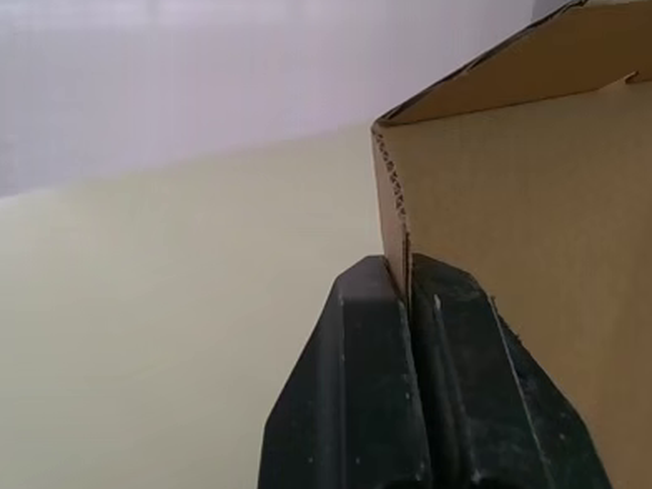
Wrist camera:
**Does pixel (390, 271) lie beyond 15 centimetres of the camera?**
No

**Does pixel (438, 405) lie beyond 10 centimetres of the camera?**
No

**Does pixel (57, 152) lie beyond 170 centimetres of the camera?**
No

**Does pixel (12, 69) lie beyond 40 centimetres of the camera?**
Yes

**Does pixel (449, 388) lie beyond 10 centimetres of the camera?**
No

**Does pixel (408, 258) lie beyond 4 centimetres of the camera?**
Yes

